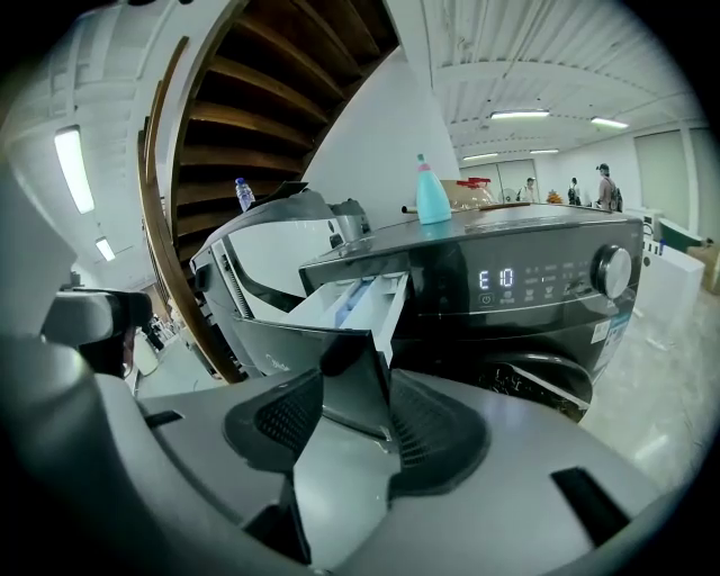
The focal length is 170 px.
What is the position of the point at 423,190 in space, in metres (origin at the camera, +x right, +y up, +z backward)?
(0.156, 0.231, -0.373)

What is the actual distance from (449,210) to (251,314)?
73.1cm

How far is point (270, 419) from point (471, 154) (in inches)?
245.68

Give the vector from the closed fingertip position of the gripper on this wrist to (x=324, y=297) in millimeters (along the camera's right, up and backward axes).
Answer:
(-48, 32, -147)

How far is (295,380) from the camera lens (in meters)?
0.086

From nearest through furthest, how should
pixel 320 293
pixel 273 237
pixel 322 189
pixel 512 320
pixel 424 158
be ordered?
pixel 512 320
pixel 320 293
pixel 424 158
pixel 273 237
pixel 322 189

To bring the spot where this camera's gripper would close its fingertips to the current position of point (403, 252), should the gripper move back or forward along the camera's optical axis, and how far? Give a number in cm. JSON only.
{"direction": "forward", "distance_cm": 10.1}

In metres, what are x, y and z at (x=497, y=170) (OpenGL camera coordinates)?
(4.364, 3.614, -3.873)

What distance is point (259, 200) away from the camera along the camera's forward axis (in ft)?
1.901

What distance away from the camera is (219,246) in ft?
1.657

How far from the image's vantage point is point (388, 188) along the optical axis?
147.4 cm

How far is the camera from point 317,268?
0.943 ft

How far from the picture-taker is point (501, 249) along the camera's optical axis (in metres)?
0.153

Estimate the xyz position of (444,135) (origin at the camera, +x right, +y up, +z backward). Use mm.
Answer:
(823, 1447, -1226)

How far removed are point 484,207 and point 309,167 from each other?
1.759m

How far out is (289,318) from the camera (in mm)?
197

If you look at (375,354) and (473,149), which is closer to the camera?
(375,354)

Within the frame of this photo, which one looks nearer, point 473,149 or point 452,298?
point 452,298

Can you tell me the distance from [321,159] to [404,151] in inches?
32.91

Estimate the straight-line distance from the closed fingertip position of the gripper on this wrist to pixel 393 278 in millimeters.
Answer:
138

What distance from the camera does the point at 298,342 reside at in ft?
0.379

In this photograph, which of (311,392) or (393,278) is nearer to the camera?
(311,392)

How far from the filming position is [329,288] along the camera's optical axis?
284 mm

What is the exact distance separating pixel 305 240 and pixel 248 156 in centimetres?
118.8

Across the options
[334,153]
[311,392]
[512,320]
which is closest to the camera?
[311,392]

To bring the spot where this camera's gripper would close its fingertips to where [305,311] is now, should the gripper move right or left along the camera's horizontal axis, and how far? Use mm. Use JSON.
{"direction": "left", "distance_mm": 67}

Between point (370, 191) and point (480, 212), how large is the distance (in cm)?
134.2
